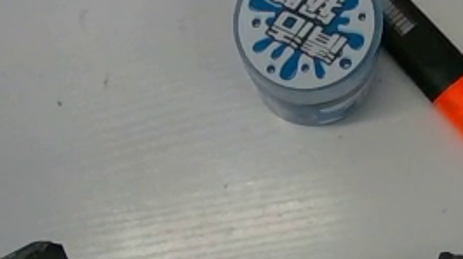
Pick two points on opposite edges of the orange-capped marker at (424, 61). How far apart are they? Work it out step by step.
True size ~ 2.5 cm
Edge pixels: (409, 75), (448, 40)
Size in pixels = sqrt((448 - 409)**2 + (75 - 40)**2) = 52 px
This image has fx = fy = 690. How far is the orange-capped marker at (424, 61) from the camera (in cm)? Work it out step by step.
Distance = focal length * true size / size in pixels = 690 * 2.5 / 52 = 33.2 cm
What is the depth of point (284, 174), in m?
0.351
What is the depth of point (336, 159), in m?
0.350
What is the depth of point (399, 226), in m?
0.343
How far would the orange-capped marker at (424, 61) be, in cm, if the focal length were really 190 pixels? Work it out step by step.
Distance = focal length * true size / size in pixels = 190 * 2.5 / 52 = 9.1 cm
